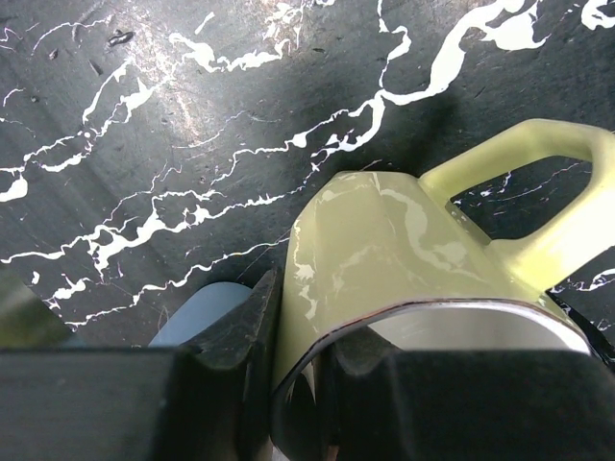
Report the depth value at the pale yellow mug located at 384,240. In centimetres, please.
About 10 centimetres.
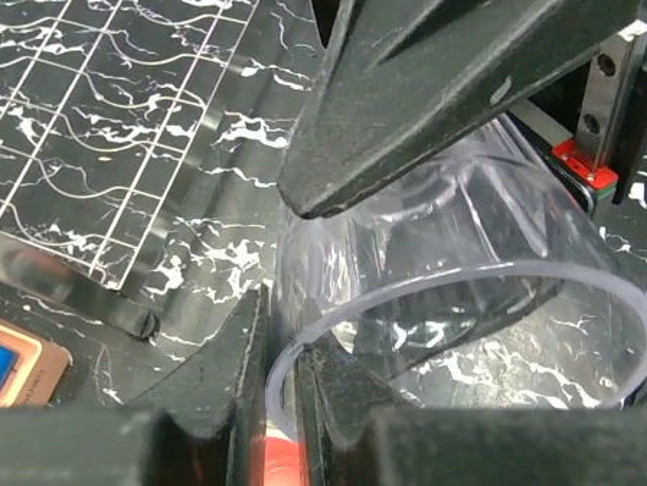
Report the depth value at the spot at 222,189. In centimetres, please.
About 43 centimetres.
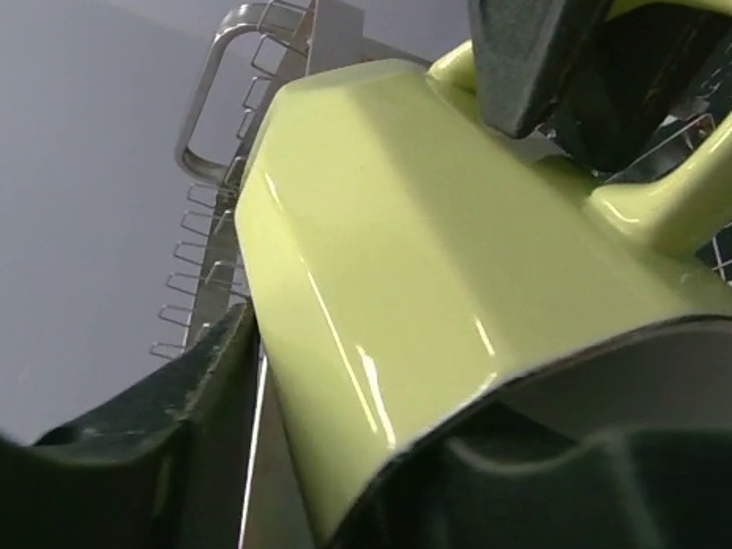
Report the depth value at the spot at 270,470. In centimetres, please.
About 23 centimetres.
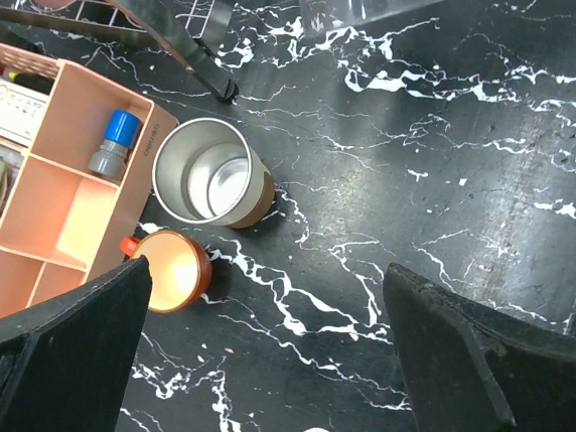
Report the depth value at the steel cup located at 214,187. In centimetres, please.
About 36 centimetres.
